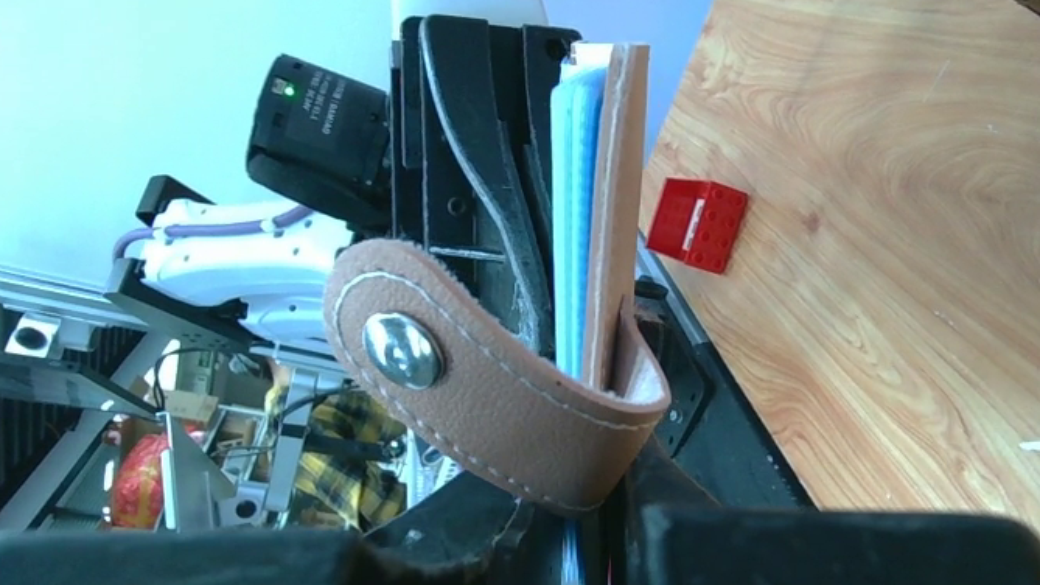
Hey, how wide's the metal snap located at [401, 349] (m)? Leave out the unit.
0.011
